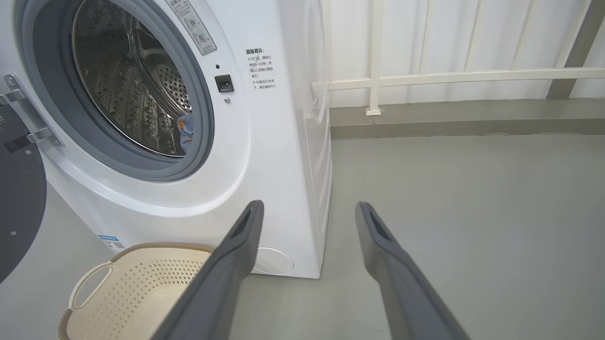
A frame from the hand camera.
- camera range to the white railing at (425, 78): 39.1 inches
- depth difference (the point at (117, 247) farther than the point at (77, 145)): 6.5 inches
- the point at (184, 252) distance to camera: 20.0 inches
